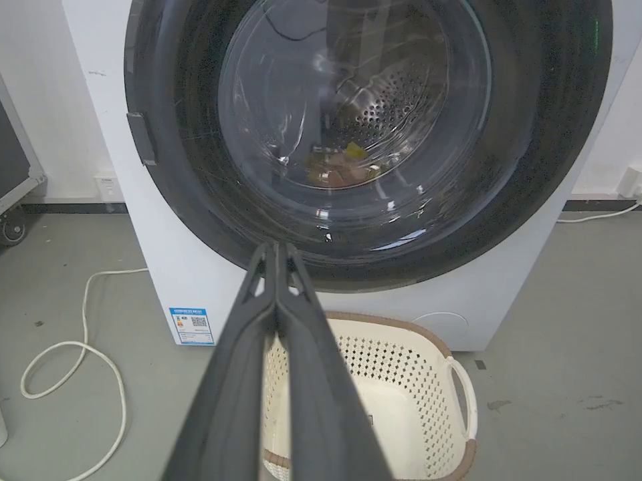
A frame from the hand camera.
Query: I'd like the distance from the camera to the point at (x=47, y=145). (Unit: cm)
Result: 93.3 cm
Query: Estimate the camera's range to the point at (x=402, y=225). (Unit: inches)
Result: 17.9 in
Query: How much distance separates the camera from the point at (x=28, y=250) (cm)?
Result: 92.5 cm
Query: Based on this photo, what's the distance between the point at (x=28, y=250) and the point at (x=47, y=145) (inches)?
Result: 13.5 in
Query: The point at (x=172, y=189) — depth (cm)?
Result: 39.7 cm
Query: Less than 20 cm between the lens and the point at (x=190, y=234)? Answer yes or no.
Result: no
